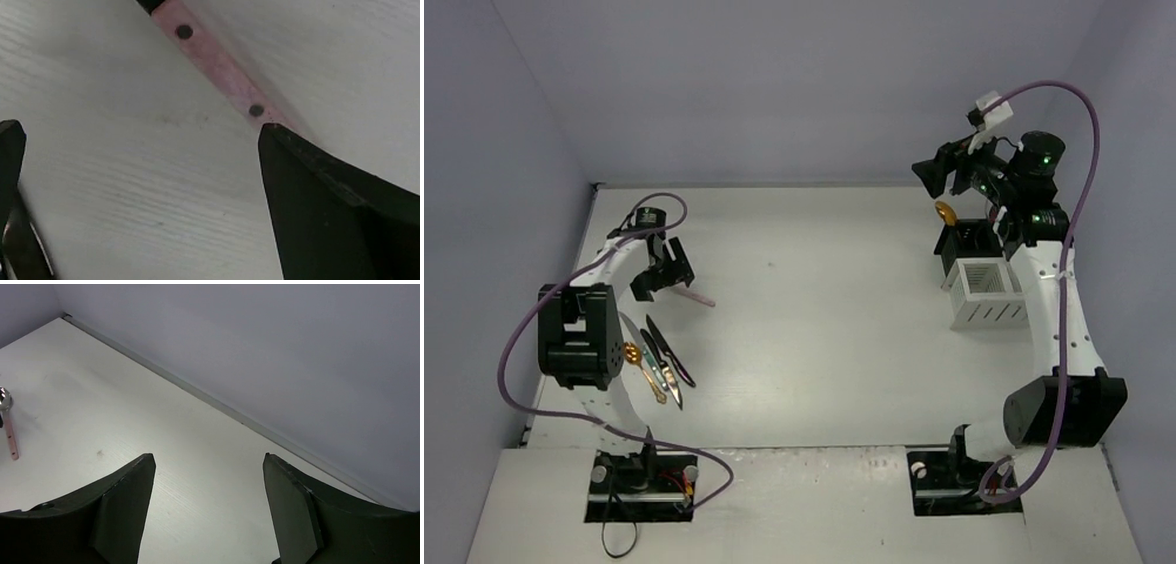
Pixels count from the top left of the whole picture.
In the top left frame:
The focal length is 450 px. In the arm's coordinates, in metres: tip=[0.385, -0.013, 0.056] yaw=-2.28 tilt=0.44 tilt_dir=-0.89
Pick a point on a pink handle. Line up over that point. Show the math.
Pink handle: at (213, 64)
Spot straight below the gripper: (135, 83)
Gap right in the image ≈ 0.030 m
Gap up in the image ≈ 0.009 m
Image right, in the arm's axes = (cos(yaw), sin(yaw)) = (cos(-2.28), sin(-2.28)) = (-0.651, -0.759)
Image up, in the arm's axes = (-sin(yaw), cos(yaw)) = (0.759, -0.651)
Move = gap right · image right + gap up · image up = 0.030 · (-0.651, -0.759) + 0.009 · (0.759, -0.651) = (-0.013, -0.029) m
Goal = tip + move = (0.385, -0.013) + (-0.013, -0.029) = (0.372, -0.042) m
Length of the move = √((-0.013)² + (-0.029)²) = 0.032 m
Already lined up (within 0.02 m)? 0.032 ≥ 0.02, so no
